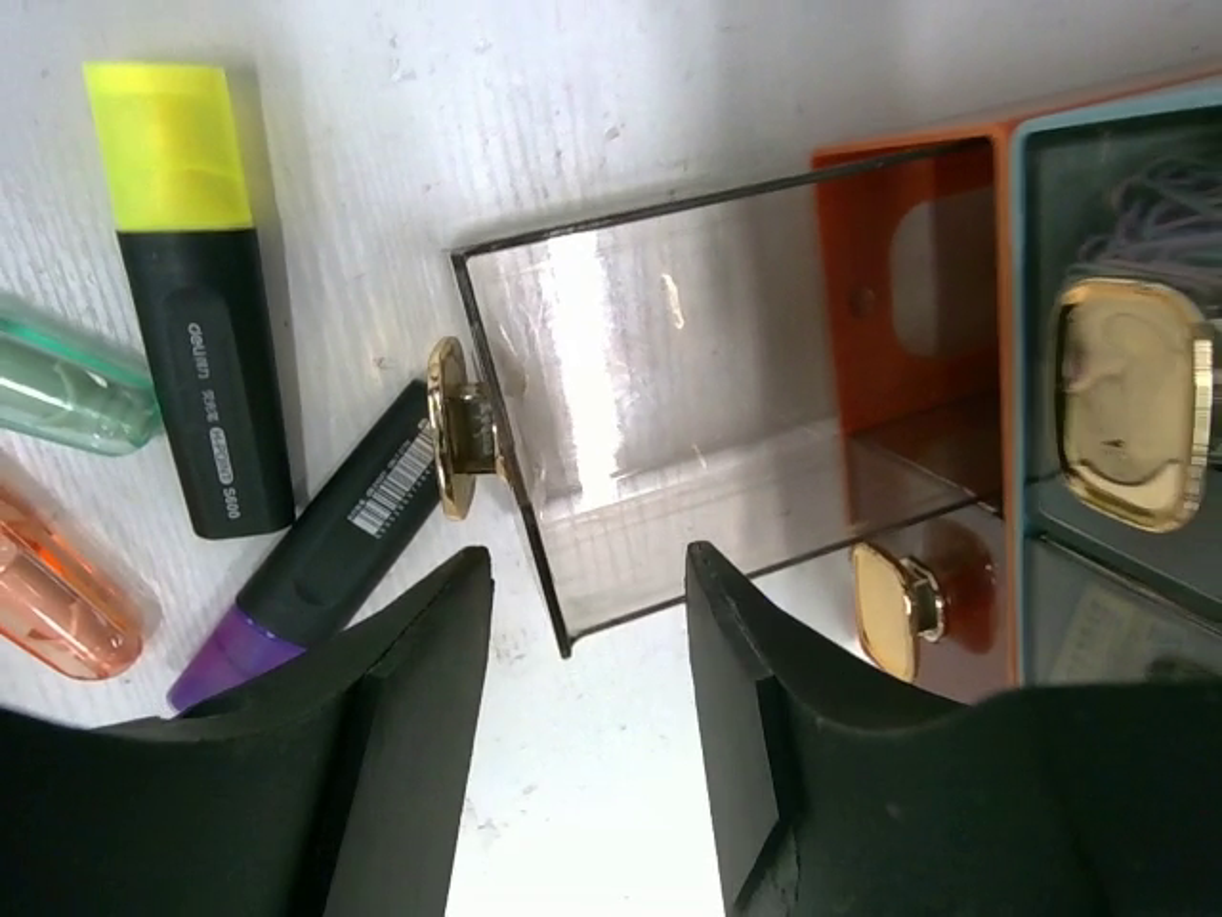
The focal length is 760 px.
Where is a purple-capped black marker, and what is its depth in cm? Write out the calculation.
Pixel: (354, 530)
Endpoints: (286, 535), (365, 598)
Span in pixels = sqrt((365 - 286)^2 + (598 - 535)^2) = 101 px
True span: about 2.5 cm
Distance = focal length * true span / span in pixels = 760 * 2.5 / 101 = 18.8 cm
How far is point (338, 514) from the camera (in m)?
0.188
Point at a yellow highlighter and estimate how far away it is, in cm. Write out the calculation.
Pixel: (163, 115)
Endpoints: (152, 64), (249, 533)
Span in pixels = sqrt((249 - 152)^2 + (533 - 64)^2) = 479 px
True span: about 10.3 cm
Distance = focal length * true span / span in pixels = 760 * 10.3 / 479 = 16.3 cm
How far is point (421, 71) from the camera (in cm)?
17.4
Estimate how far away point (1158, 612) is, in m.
0.133
